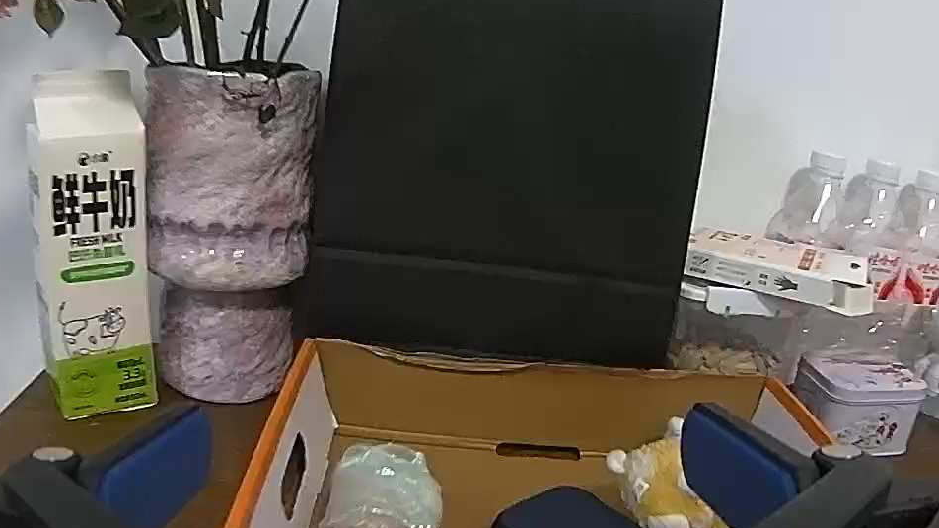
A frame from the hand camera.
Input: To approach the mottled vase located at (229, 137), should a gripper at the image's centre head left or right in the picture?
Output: Left.
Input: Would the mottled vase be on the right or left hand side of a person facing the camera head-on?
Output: Right.
